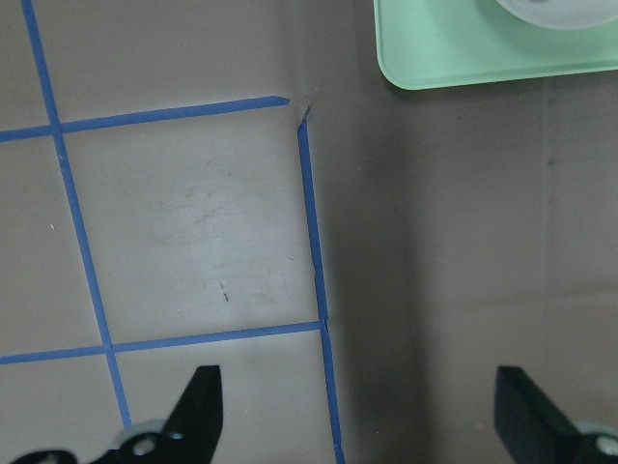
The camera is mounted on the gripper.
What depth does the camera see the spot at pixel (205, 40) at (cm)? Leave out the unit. 42.7
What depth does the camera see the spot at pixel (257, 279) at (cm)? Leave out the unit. 48.4
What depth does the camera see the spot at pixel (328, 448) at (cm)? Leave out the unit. 53.6
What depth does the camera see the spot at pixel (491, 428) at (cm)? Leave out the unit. 53.2
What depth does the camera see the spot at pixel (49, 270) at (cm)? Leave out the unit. 48.0
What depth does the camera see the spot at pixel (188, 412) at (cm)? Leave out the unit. 10.7
